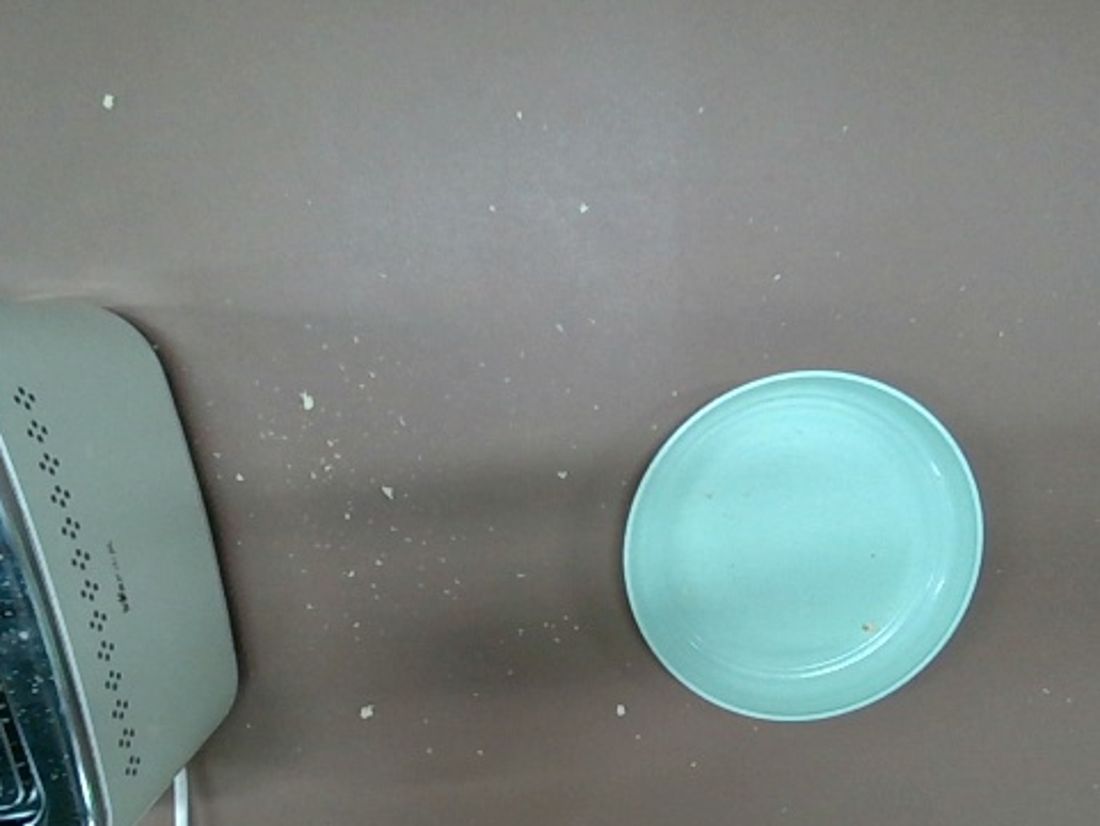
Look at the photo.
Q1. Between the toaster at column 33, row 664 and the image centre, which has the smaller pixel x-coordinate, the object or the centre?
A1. the object

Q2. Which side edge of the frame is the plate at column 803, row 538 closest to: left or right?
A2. right

